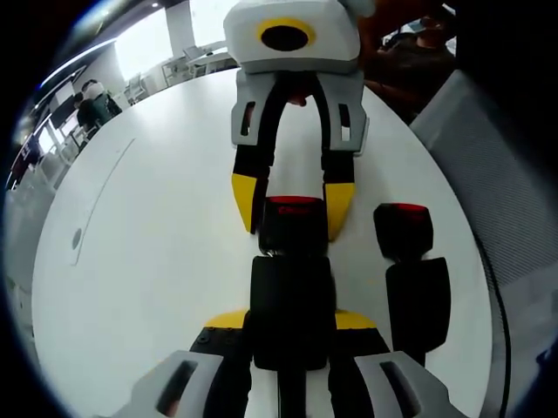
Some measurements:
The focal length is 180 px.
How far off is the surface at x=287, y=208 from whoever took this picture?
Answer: 135 millimeters
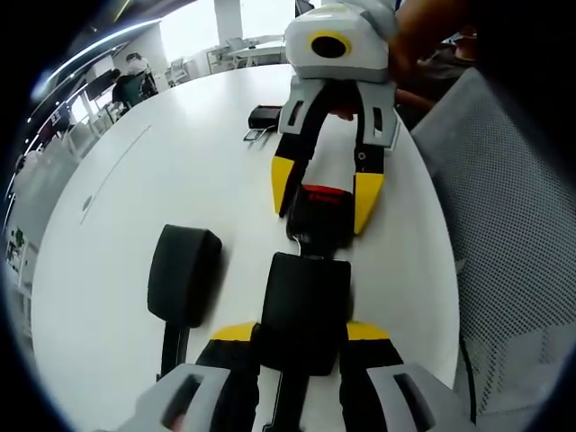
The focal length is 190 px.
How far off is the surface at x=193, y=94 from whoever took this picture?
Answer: 382 millimeters
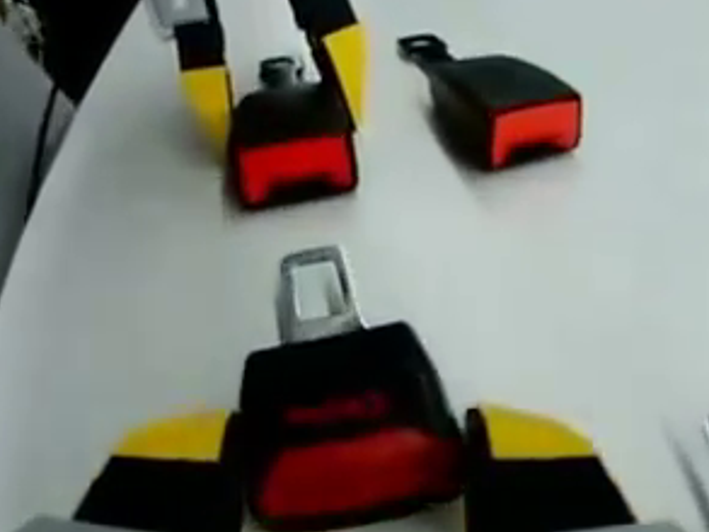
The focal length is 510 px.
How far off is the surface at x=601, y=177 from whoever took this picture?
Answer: 200 millimeters
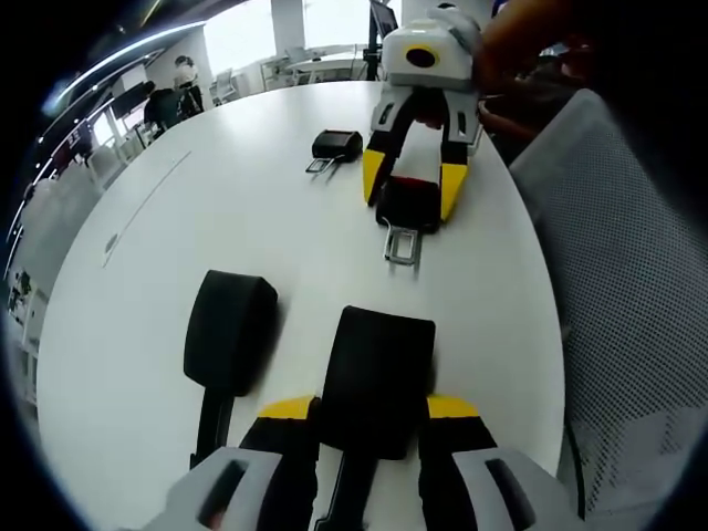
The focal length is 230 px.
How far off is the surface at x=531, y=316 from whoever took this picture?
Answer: 149 millimeters
